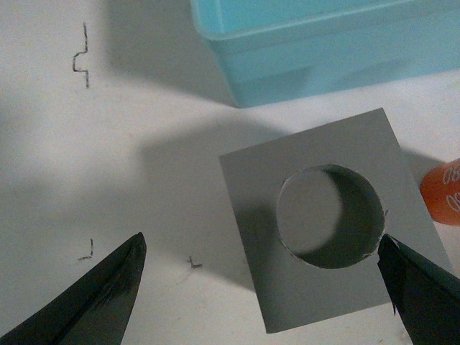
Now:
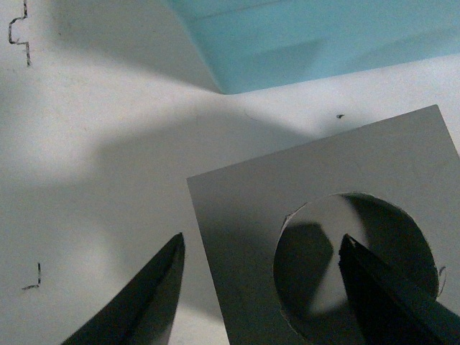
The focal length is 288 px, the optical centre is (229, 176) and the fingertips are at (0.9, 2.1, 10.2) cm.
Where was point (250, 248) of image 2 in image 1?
[260, 203]
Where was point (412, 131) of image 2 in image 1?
[366, 124]
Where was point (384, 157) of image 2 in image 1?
[347, 141]
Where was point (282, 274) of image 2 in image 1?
[283, 222]
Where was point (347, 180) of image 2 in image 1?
[323, 156]
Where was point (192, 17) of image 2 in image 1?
[223, 53]
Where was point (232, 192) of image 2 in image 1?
[248, 166]
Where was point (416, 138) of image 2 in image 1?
[368, 129]
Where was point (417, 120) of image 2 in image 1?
[368, 118]
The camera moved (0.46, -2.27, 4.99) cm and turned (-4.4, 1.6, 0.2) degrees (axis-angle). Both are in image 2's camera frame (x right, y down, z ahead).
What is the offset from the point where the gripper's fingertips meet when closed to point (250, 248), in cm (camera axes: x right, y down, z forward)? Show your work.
In image 1: (260, 203)
Lens distortion: small
Without the rotation = (260, 203) rotated by (4.4, -1.6, -0.2) degrees = (252, 181)
Disparity in y = 181 − 248 = -67 px
Pixels from centre = 181 − 176 = 5 px
Depth = (focal length × move down − pixels from centre × move ahead) / disparity = (288 × (-2.27) − 5 × 4.99) / (-67) = (-653.76 − 24.95) / (-67) = -678.71 / (-67) = 10.1 cm
Right of the camera = (x − centre x) × depth / focal length = (250 − 229) × 10.1 / 288 = 0.7 cm
Down from the camera = (y − centre y) × depth / focal length = (248 − 176) × 10.1 / 288 = 2.5 cm
From the fingertips = (right, down, depth) − fingertips = (0.7, 2.5, 10.1) − (0.9, 2.1, 10.2) = (-0.2, 0.4, -0.1) cm
Between the fingers? yes
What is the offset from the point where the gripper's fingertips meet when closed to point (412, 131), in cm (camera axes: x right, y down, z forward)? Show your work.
In image 1: (366, 124)
Lens distortion: small
Without the rotation = (366, 124) rotated by (4.4, -1.6, -0.2) degrees = (358, 101)
Disparity in x = 358 − 412 = -54 px
Pixels from centre = 358 − 229 = 129 px
Depth = (focal length × move right − pixels from centre × move ahead) / disparity = (288 × 0.46 − 129 × 4.99) / (-54) = (132.48 − 643.71) / (-54) = -511.23 / (-54) = 9.5 cm
Right of the camera = (x − centre x) × depth / focal length = (412 − 229) × 9.5 / 288 = 6.0 cm
Down from the camera = (y − centre y) × depth / focal length = (131 − 176) × 9.5 / 288 = -1.5 cm
From the fingertips = (right, down, depth) − fingertips = (6.0, -1.5, 9.5) − (0.9, 2.1, 10.2) = (5.1, -3.6, -0.7) cm
Between the fingers? no
